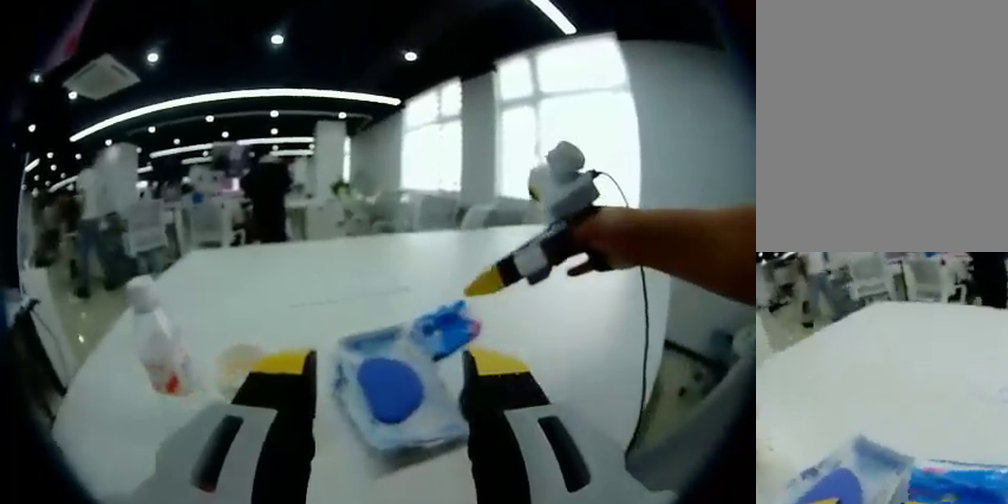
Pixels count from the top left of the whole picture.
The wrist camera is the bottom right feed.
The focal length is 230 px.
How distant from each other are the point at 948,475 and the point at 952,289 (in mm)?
2559

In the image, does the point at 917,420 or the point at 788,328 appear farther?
the point at 788,328

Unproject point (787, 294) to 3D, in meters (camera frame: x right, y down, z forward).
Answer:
(-2.286, -2.136, 5.002)

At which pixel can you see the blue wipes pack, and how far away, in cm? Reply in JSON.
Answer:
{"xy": [973, 498], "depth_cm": 20.0}

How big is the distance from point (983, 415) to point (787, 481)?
1.029ft

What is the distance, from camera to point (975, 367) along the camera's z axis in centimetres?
45.8

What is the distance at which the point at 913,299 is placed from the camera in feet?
9.587

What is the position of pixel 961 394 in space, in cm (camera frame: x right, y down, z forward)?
(14.3, 2.7, 38.8)

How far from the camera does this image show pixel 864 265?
273.8 centimetres

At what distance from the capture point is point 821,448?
325 millimetres

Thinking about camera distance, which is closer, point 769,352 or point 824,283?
point 769,352

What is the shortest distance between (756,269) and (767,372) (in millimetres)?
5307

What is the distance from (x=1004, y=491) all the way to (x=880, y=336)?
1.889 feet

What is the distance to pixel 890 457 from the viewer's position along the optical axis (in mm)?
263

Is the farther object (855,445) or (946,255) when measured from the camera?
(946,255)

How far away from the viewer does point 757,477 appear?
0.284m

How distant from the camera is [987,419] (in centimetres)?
32.6

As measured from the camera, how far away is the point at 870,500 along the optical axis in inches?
9.06
